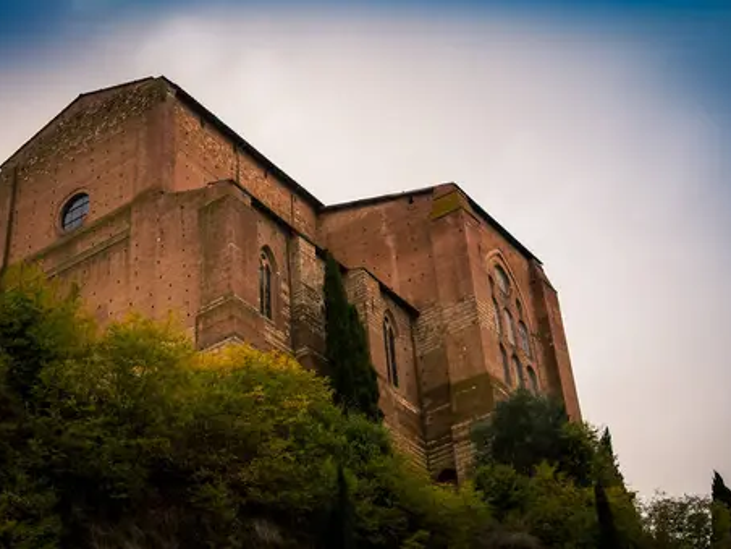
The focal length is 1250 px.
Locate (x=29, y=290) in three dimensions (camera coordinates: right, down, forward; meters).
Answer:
(-7.02, 0.34, 26.14)

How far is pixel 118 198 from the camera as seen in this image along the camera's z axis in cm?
3612

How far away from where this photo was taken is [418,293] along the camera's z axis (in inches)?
1623

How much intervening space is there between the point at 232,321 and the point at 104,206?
7.69 metres

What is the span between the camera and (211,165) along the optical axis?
3749 centimetres

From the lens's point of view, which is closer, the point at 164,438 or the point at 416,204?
the point at 164,438

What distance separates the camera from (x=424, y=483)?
28341 millimetres

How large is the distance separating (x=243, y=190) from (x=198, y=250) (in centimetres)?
221

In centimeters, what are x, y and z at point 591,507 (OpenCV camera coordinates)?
(536, 553, 2980)

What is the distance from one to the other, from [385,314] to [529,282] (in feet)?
31.3

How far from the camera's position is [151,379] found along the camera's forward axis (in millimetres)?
23964

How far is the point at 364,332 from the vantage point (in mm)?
34407

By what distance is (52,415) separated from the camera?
2239cm

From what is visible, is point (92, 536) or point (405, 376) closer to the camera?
point (92, 536)

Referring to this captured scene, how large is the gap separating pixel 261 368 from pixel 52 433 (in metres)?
6.14

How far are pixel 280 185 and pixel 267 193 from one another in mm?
1111

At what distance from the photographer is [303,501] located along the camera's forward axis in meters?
24.8

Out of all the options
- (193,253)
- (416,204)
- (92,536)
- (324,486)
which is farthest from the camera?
(416,204)

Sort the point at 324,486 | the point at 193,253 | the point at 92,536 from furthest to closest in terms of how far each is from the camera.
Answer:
1. the point at 193,253
2. the point at 324,486
3. the point at 92,536

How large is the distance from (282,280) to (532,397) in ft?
25.3

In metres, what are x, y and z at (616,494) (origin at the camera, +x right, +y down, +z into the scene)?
(6.23, 5.45, 31.07)

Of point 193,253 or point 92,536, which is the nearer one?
point 92,536

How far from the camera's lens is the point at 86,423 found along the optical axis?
2224 cm
